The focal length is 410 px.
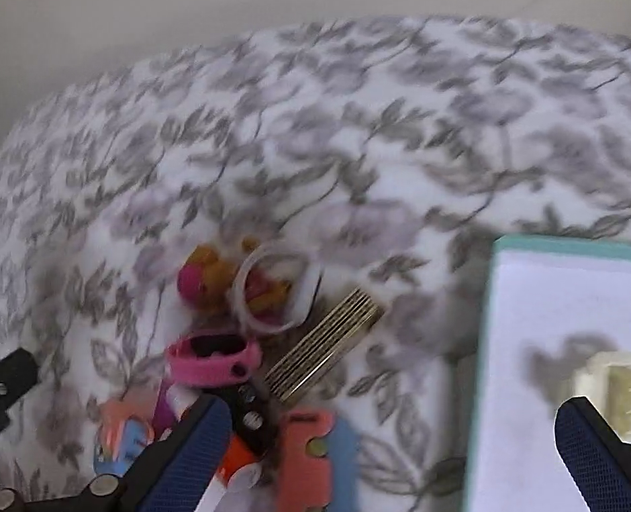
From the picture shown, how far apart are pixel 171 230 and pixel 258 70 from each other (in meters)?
0.207

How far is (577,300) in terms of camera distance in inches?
8.05

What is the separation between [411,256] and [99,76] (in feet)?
2.037

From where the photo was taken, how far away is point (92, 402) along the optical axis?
274mm

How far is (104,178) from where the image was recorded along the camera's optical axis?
1.344 ft

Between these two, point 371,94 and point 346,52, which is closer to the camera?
point 371,94

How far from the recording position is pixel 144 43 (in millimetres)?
538

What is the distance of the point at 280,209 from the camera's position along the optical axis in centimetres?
30.6

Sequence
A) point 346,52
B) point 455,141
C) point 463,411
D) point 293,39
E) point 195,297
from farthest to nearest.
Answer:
point 293,39 > point 346,52 > point 455,141 > point 195,297 > point 463,411

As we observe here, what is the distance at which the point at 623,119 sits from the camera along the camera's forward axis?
0.258 meters

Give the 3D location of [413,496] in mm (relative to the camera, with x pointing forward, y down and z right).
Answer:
(187, 126, 47)

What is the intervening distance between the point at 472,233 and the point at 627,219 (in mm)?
111

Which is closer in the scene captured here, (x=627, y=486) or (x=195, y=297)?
(x=627, y=486)

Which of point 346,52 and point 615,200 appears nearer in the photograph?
point 615,200

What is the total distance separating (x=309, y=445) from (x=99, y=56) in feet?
2.234

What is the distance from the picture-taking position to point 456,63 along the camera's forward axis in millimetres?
338

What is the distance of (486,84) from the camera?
0.314 meters

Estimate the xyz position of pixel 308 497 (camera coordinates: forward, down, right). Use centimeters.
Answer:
(18.4, 12.1, -0.8)

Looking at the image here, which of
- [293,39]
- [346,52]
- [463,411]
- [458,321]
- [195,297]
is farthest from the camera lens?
[293,39]

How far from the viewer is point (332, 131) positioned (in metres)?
0.330

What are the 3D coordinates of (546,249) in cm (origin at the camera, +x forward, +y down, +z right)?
(20.7, -0.5, 12.9)

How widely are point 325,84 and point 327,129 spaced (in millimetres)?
67

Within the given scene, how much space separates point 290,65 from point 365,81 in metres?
0.097
